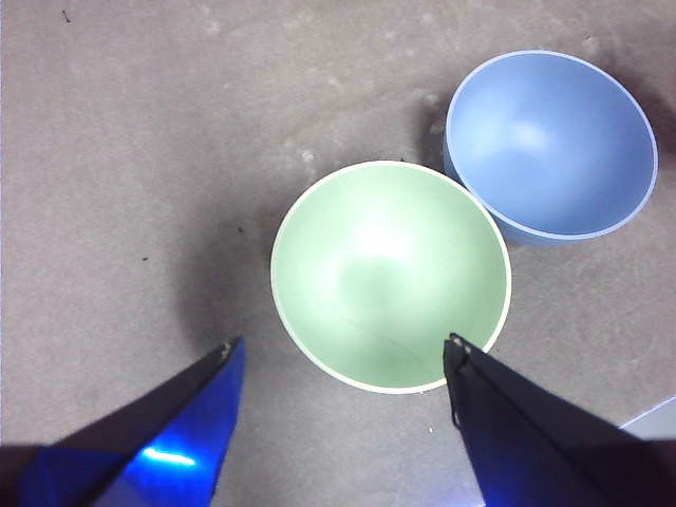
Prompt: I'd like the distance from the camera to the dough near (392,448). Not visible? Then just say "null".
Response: null

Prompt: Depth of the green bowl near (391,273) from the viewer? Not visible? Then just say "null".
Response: Somewhere near 36.8 cm.

